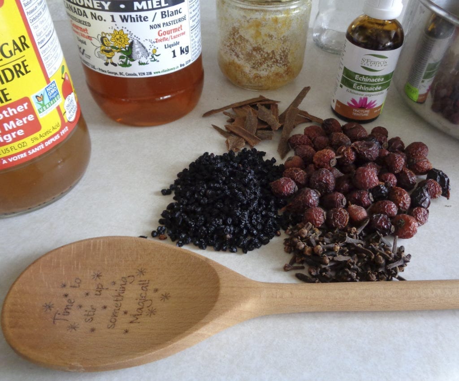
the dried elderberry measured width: 8.6 centimetres
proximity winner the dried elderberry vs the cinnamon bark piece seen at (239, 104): the dried elderberry
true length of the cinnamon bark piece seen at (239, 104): 5.7 centimetres
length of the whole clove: 7.1 centimetres
